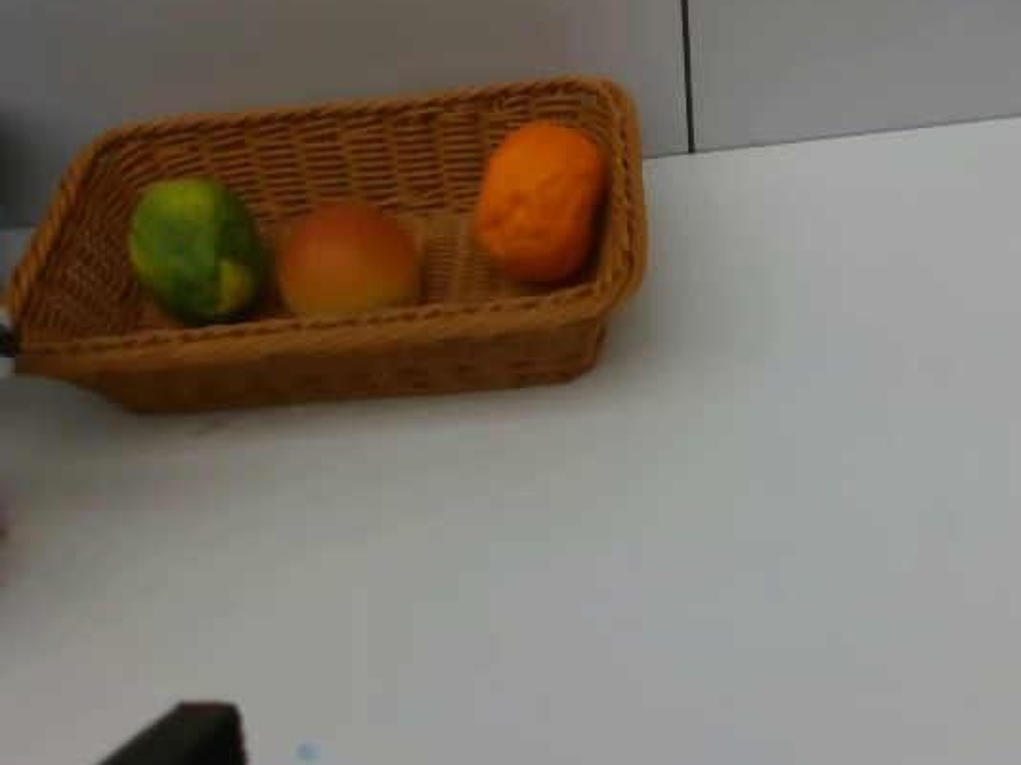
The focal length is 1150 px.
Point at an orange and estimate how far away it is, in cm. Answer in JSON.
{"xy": [540, 201], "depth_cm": 52.8}
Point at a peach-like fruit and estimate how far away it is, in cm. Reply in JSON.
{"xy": [347, 259], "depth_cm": 53.5}
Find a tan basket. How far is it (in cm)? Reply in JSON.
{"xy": [347, 364], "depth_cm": 51.8}
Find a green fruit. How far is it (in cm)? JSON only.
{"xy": [195, 247], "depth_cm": 53.4}
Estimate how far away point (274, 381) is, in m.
0.53
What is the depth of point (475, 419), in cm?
54.0
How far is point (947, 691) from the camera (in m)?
0.42
